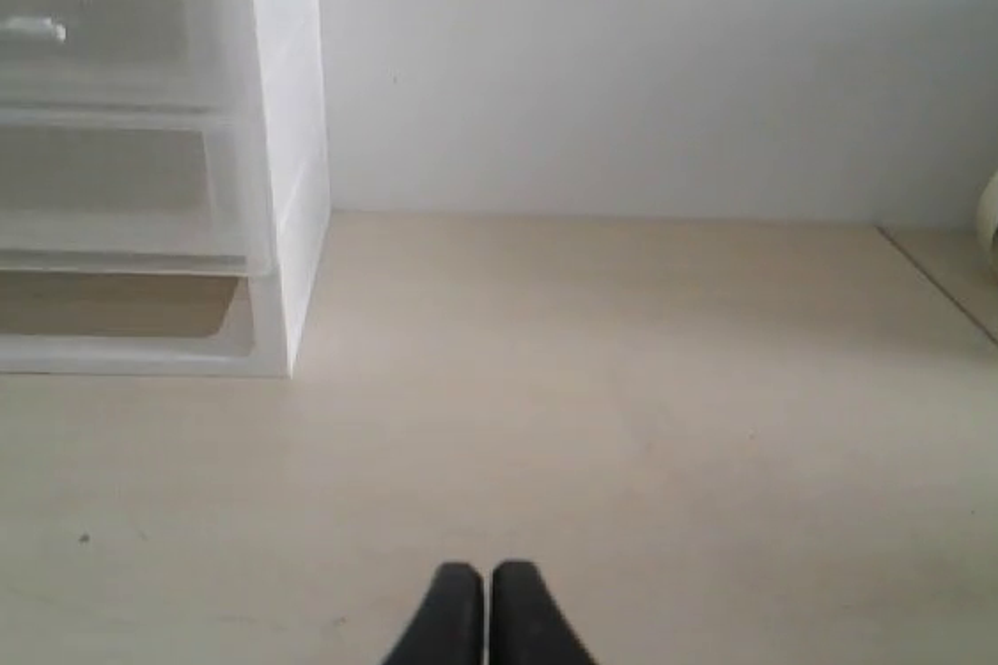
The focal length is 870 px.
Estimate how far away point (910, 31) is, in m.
0.589
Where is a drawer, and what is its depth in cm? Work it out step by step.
Position in the image: (52, 195)
Edge pixels: (101, 268), (104, 126)
Size in pixels = sqrt((104 - 101)**2 + (268 - 126)**2) = 142 px
Real size ~ 6.9 cm
Depth = focal length * real size / size in pixels = 870 * 6.9 / 142 = 42.3 cm
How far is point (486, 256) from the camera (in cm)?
58.9
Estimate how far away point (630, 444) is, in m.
0.418
